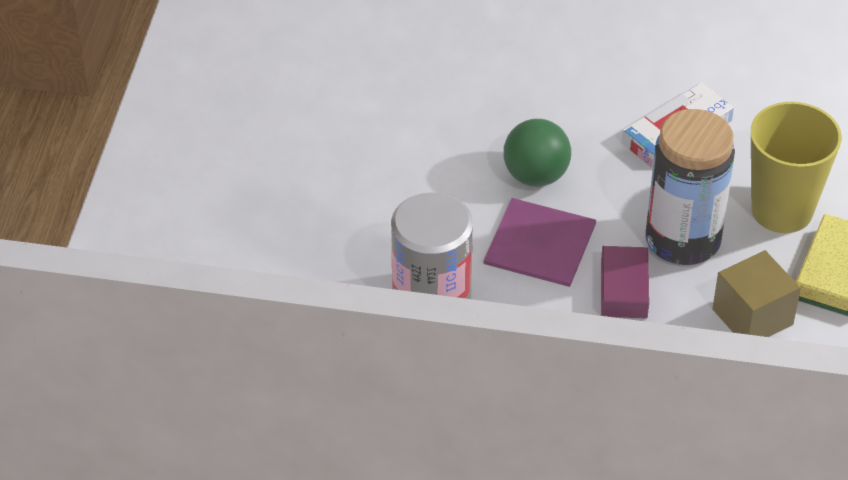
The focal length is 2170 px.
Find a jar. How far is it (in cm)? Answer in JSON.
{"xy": [690, 186], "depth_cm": 197.4}
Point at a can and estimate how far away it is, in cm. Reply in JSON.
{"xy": [432, 246], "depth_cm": 193.2}
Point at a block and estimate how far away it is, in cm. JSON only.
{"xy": [624, 282], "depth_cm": 201.6}
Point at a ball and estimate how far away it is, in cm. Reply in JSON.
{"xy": [537, 152], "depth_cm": 208.2}
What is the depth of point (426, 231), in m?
1.944
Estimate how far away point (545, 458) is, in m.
1.322
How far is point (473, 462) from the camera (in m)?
1.338
